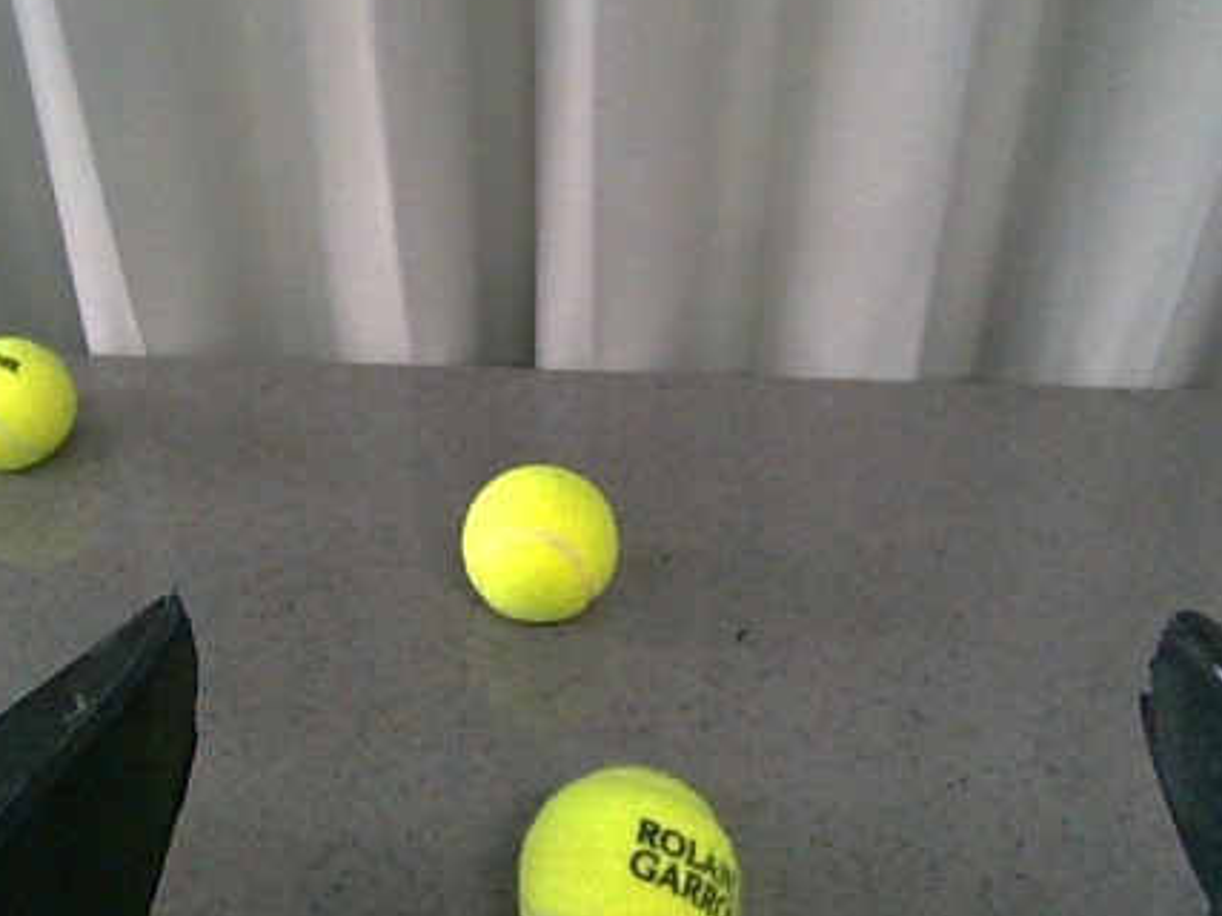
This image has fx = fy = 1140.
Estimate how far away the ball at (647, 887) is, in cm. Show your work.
Real size ≈ 6.7 cm
Opposite edges: (519, 887), (739, 887)
Apparent size = 739 - 519 = 220 px
Depth = focal length * real size / apparent size = 1140 * 6.7 / 220 = 34.7 cm
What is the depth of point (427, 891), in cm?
38.9
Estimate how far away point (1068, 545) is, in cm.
55.9
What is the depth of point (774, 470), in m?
0.613
